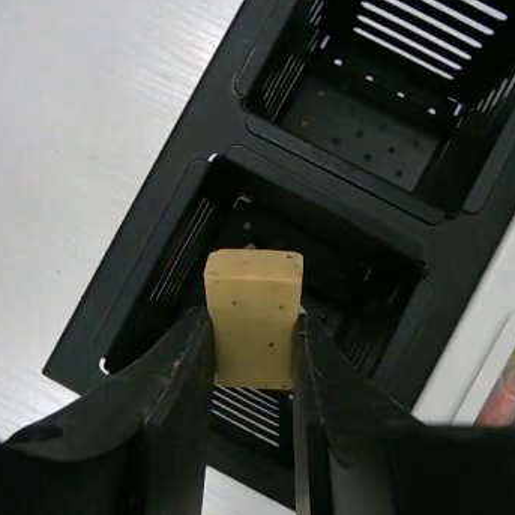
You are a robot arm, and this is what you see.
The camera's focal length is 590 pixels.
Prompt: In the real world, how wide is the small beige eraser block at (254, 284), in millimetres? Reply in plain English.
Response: The small beige eraser block at (254, 284) measures 20 millimetres across.

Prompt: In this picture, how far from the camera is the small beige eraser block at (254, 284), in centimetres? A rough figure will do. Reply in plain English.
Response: The small beige eraser block at (254, 284) is at a depth of 13 centimetres.

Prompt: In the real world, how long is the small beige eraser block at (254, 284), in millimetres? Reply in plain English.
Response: At its longest, the small beige eraser block at (254, 284) measures roughly 34 millimetres.

